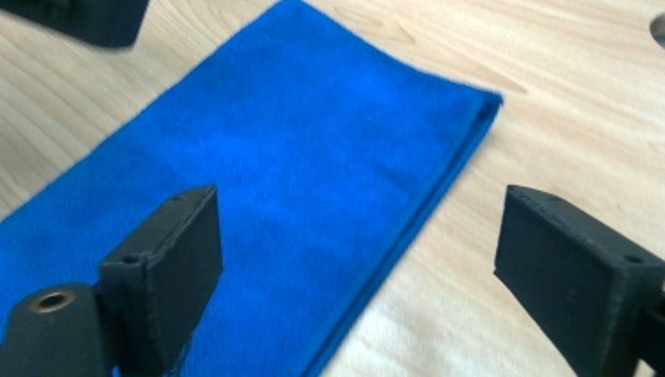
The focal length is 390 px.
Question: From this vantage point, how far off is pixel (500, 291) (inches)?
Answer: The camera depth at pixel (500, 291) is 6.3 inches.

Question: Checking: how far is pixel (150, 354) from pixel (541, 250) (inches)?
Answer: A string stretched from pixel (150, 354) to pixel (541, 250) would measure 3.0 inches.

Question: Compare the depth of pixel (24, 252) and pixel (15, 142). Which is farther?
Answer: Of pixel (24, 252) and pixel (15, 142), the one with the larger depth is pixel (15, 142).

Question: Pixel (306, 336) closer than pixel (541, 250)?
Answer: No

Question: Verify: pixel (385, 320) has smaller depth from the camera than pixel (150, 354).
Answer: No

